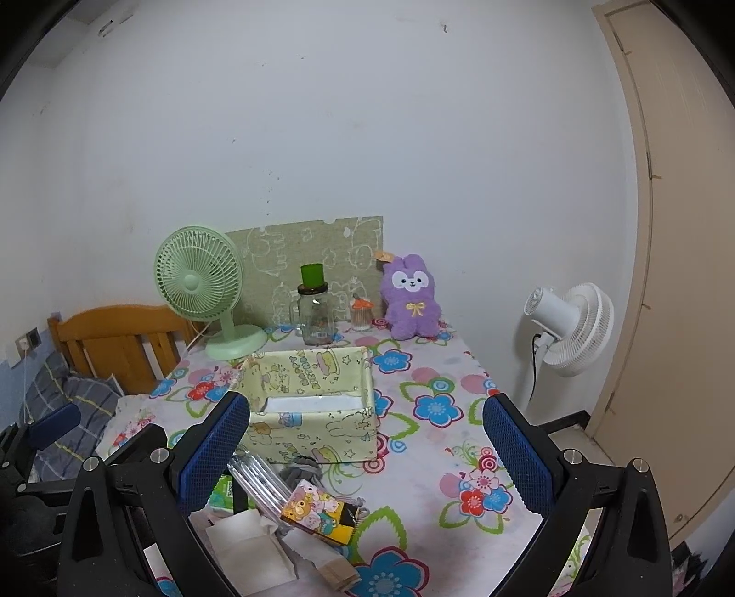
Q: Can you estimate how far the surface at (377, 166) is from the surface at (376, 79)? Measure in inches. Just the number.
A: 10.3
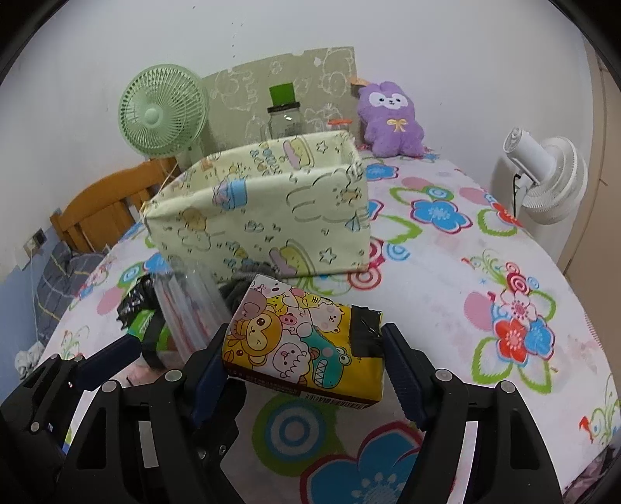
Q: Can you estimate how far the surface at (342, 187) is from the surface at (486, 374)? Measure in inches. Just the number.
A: 6.3
